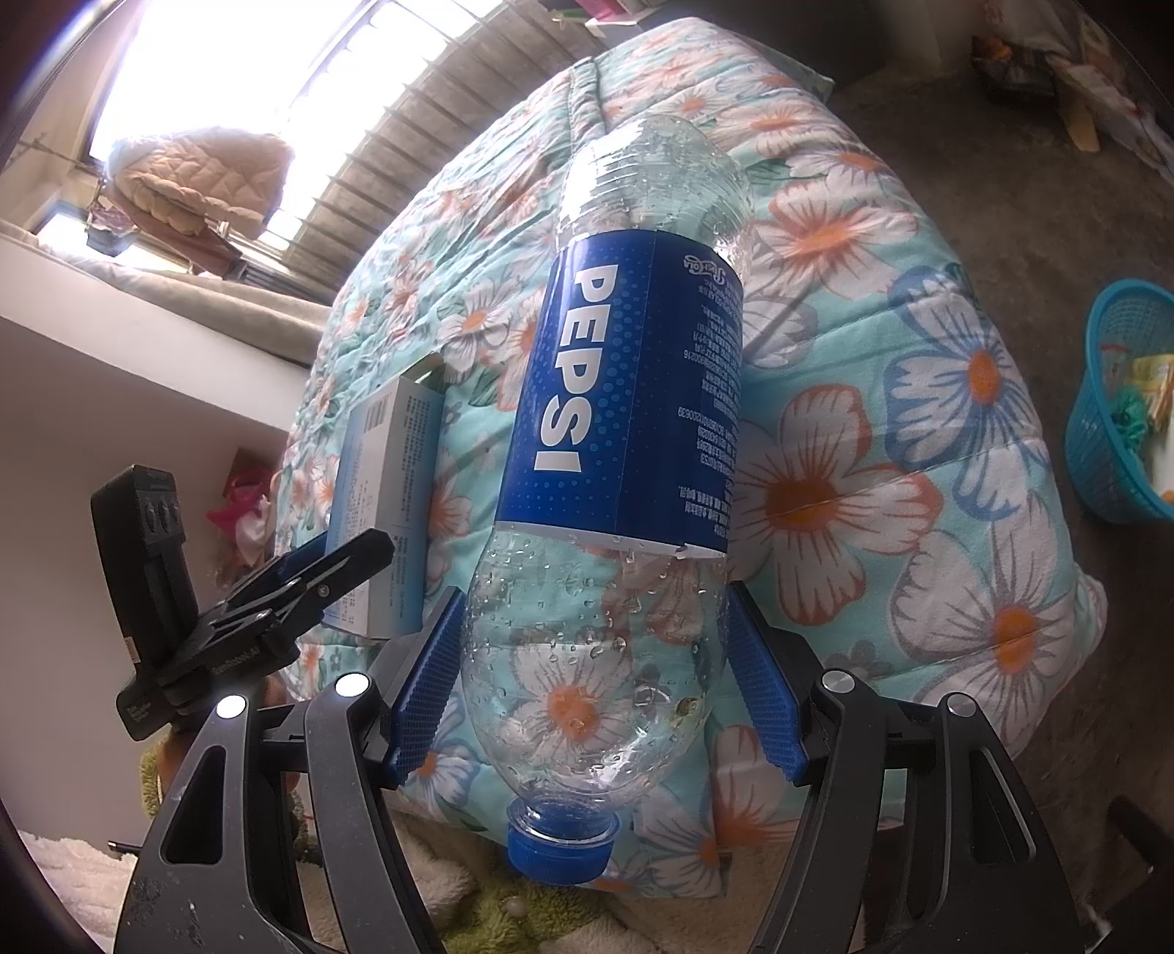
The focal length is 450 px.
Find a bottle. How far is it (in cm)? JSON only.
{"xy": [593, 641], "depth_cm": 8.6}
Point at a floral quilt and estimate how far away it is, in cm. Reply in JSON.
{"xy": [899, 528], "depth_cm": 9.9}
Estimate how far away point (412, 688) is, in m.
0.079
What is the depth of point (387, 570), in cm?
18.9
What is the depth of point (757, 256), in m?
0.145
